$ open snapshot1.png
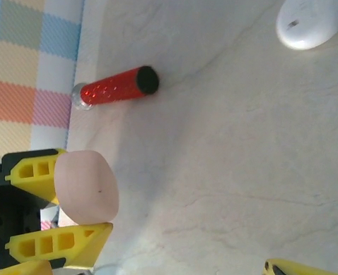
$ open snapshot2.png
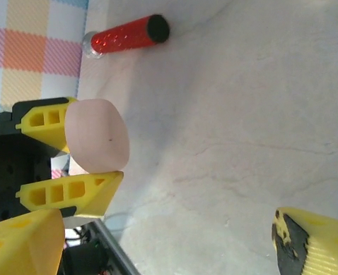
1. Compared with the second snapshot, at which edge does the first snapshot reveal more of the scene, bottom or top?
Top.
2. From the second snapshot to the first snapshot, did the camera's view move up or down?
Up.
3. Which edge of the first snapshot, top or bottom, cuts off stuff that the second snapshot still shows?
Bottom.
